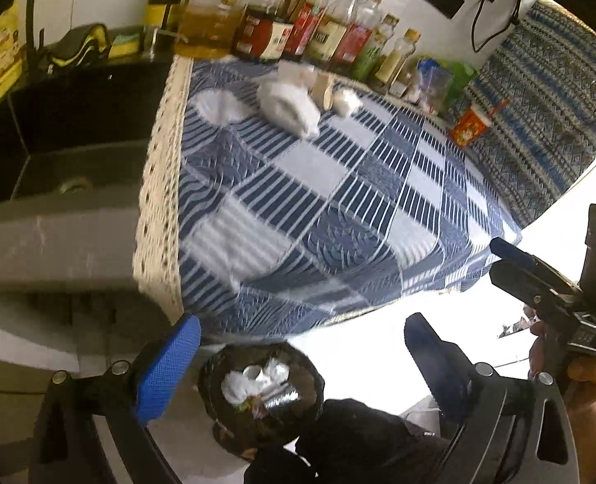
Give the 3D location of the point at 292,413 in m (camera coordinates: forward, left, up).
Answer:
(0.482, 0.014, -0.390)

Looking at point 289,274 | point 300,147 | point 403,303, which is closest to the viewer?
point 289,274

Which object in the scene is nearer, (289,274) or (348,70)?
(289,274)

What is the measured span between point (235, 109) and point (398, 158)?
27.0 centimetres

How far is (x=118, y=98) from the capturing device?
27.1cm

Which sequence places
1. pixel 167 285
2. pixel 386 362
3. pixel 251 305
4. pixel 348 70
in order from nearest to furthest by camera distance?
pixel 167 285, pixel 251 305, pixel 348 70, pixel 386 362

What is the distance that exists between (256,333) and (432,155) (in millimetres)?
477

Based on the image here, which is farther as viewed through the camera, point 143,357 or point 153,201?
point 153,201

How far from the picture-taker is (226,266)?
0.638ft

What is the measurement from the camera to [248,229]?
21.3 cm

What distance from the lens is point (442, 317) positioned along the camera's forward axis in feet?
4.548

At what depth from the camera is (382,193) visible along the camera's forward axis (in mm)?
317

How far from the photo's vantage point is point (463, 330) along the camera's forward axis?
4.587 feet

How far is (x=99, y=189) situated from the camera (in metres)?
0.181

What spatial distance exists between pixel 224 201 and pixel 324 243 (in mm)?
100

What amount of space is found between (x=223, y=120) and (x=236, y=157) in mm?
71

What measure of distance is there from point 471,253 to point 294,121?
379 mm

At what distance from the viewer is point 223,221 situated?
0.206 m

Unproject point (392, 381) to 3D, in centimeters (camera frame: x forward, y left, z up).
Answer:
(110.6, -48.4, -72.1)

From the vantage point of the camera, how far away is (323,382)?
486 millimetres

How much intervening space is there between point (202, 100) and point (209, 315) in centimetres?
26.2

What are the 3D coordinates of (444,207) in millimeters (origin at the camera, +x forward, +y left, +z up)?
(372, -243, 58)

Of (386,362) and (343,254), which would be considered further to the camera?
(386,362)
